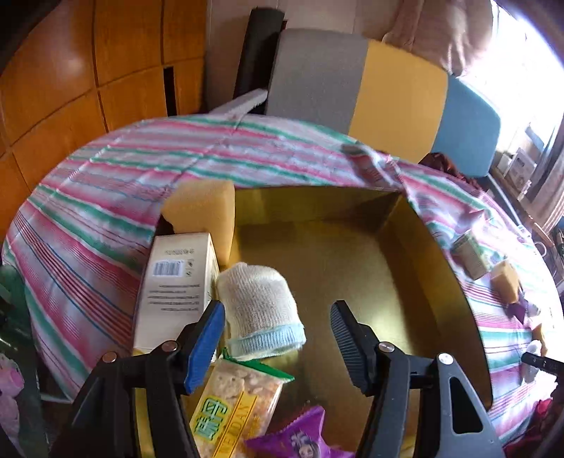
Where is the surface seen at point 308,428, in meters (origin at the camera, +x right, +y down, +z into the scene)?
(0.020, 0.117, 0.101)

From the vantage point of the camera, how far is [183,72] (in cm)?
75.1

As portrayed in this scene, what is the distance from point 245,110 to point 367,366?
0.786 meters

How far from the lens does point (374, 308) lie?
0.635 ft

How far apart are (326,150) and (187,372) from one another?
1.365 feet

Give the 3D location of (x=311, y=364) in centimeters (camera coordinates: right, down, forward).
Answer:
(2.8, 9.8, 15.9)

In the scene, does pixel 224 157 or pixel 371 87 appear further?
pixel 371 87

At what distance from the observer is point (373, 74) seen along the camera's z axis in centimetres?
60.3

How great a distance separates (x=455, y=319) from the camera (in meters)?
0.153

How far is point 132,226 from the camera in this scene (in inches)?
9.30

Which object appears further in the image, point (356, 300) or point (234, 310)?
point (356, 300)

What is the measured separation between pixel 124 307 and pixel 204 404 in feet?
0.420

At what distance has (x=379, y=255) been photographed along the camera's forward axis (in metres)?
0.234

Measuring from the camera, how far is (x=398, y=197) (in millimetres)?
233

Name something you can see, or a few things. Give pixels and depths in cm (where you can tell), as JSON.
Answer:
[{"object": "chair", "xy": [387, 88], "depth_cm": 61.6}, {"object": "gold-lined box", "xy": [352, 267], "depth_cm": 22.2}, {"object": "purple packet", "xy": [300, 437]}, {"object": "yellow sponge", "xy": [204, 211], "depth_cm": 16.0}, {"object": "cracker pack", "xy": [236, 398], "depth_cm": 11.8}, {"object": "rolled white sock", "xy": [257, 302], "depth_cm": 14.5}]

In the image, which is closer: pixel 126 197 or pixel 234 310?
pixel 234 310

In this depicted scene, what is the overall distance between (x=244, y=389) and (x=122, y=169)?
41.8 cm

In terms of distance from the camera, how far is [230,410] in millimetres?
111
